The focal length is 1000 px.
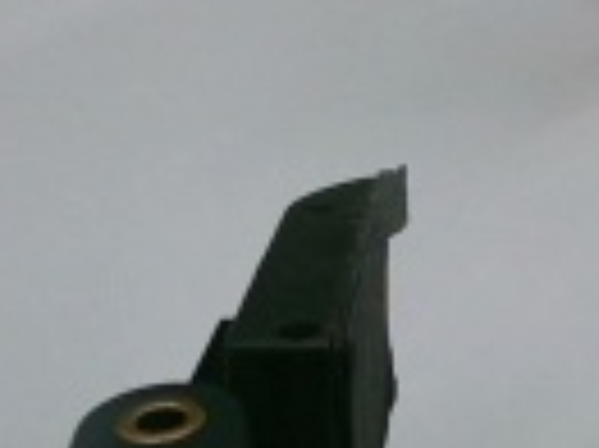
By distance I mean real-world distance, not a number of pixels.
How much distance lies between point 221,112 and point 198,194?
0.129 feet

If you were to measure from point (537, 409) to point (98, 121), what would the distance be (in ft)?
0.557

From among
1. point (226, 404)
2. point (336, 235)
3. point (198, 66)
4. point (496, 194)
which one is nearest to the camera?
point (226, 404)

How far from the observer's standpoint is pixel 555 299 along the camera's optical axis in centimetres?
27.1

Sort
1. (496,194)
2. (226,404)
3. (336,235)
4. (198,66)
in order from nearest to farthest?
1. (226,404)
2. (336,235)
3. (496,194)
4. (198,66)

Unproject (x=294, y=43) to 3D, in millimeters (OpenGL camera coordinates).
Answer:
(0, 63, -361)

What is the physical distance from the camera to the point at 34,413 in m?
0.253

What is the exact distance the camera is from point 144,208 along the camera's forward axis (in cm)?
30.4

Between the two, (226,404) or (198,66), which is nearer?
(226,404)

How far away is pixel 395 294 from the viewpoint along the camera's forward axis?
0.903 feet

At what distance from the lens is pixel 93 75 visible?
1.148 feet

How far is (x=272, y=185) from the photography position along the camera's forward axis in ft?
1.015

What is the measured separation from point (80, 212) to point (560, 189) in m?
0.143

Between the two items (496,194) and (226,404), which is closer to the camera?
(226,404)

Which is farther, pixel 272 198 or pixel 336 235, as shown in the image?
pixel 272 198

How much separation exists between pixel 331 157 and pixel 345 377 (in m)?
0.238

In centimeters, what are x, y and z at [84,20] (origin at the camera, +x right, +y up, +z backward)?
(-7.3, 7.0, -37.3)

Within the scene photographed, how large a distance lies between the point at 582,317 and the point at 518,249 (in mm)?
31

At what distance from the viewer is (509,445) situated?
0.238 metres

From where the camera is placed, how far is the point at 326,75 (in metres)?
0.348

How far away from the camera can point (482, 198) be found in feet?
0.990

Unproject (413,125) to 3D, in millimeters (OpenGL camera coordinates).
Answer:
(38, 32, -328)

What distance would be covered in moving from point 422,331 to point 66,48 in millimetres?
171
